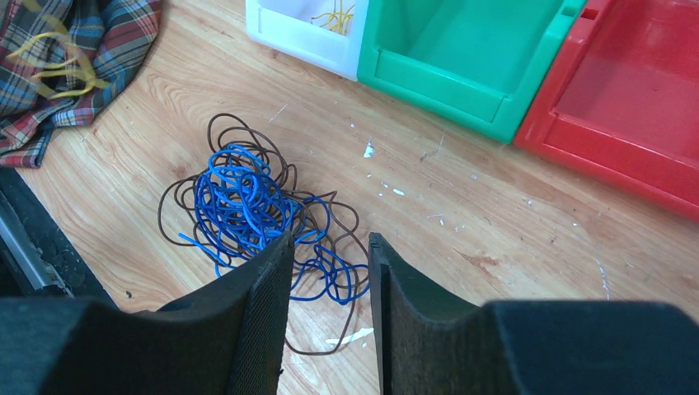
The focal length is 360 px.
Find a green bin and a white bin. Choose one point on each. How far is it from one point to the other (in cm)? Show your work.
Green bin: at (457, 55), depth ~ 28.6 cm
White bin: at (283, 28), depth ~ 29.2 cm
Difference in the image plane ~ 14.5 cm
Depth difference = 29.2 - 28.6 = 0.6 cm
Total distance = sqrt(difference in the image plane**2 + depth difference**2) = sqrt(14.5**2 + 0.6**2) = 14.5 cm
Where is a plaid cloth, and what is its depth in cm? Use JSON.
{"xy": [110, 25], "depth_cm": 36.1}
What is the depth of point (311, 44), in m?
0.281
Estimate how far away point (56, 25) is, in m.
0.334
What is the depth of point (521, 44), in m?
0.275
